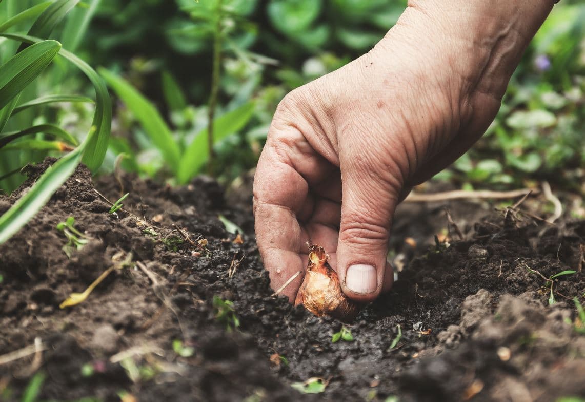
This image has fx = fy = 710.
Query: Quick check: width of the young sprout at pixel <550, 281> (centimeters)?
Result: 1.6 cm
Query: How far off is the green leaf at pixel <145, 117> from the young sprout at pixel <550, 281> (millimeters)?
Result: Approximately 285 mm.
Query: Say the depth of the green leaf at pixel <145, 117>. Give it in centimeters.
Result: It's 48.0 cm away.
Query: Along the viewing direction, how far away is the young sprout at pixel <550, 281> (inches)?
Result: Maybe 12.5 in.
